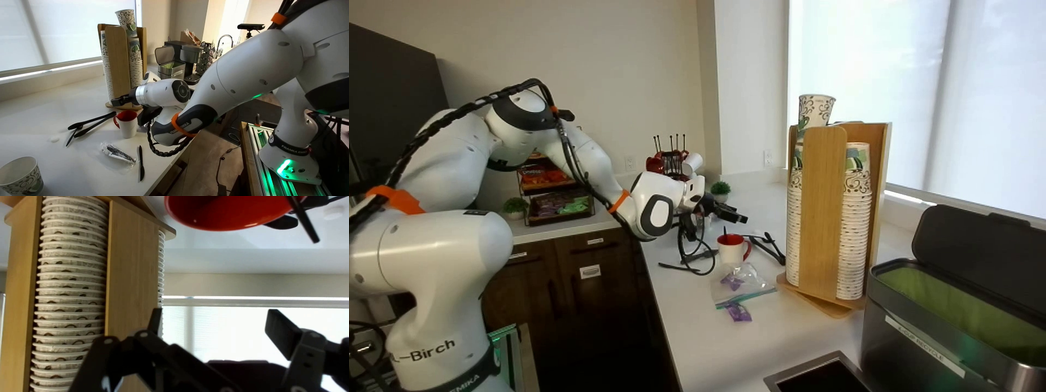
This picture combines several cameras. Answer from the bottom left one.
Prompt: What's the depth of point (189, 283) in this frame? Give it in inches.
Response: 40in.

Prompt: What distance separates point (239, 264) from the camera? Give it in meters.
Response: 0.78m.

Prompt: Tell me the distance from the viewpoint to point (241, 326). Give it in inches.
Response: 40in.

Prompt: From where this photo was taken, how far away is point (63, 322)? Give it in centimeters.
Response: 24cm.

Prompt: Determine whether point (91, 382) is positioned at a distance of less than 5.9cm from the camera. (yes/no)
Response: No.

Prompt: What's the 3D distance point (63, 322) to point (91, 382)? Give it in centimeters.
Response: 18cm.

